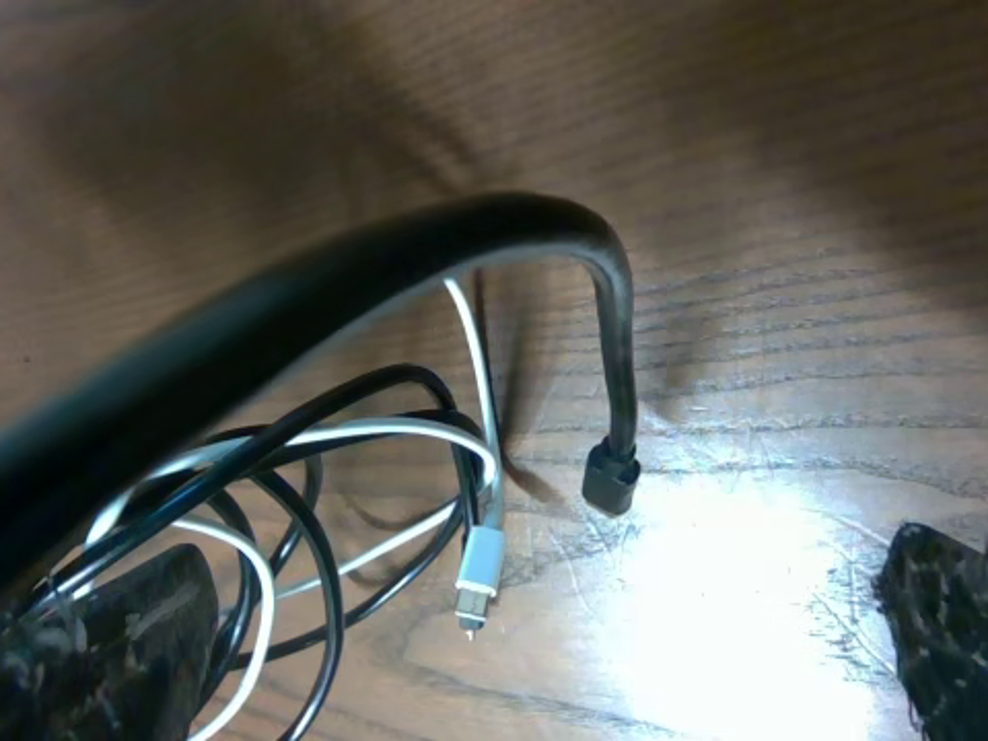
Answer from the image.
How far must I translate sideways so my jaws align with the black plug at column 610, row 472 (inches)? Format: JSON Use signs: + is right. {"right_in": 0.8}
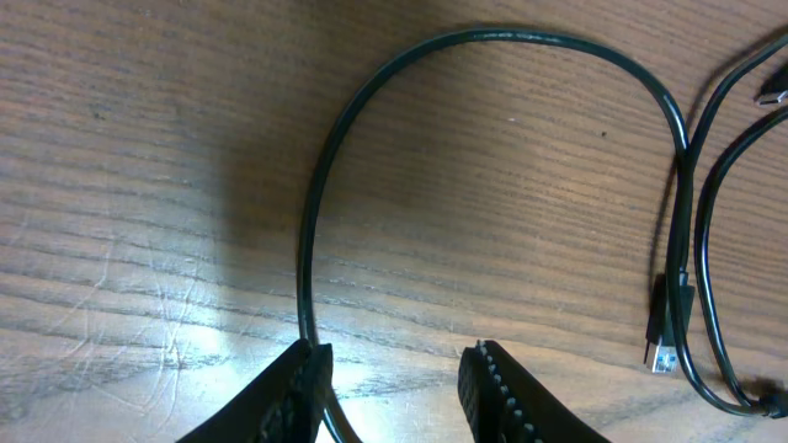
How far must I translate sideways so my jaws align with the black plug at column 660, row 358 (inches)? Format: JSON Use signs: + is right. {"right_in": 4.6}
